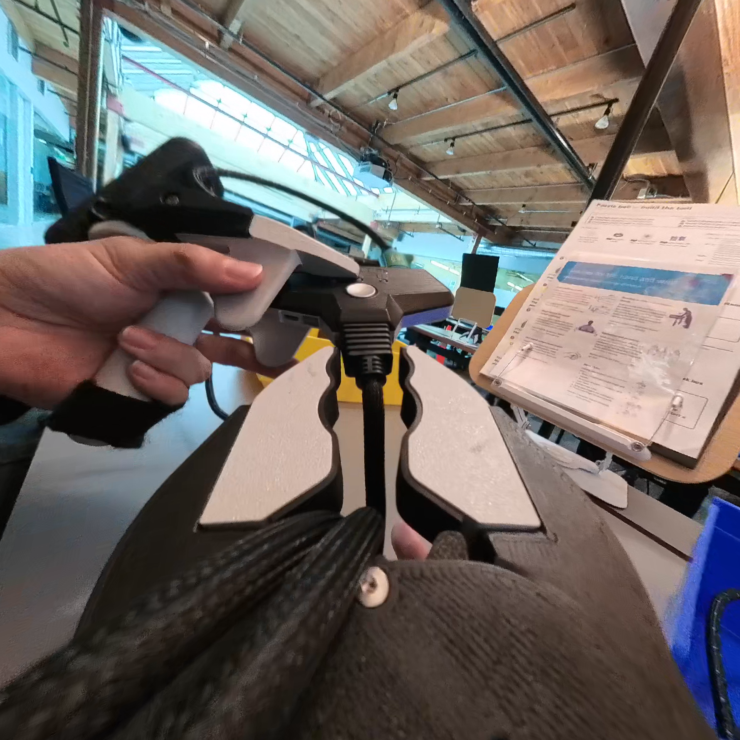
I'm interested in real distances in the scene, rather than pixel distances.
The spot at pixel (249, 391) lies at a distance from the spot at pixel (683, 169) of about 419.5 cm.
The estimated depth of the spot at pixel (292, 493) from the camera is 6.8 cm.
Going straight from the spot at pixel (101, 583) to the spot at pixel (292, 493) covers 3.4 cm.
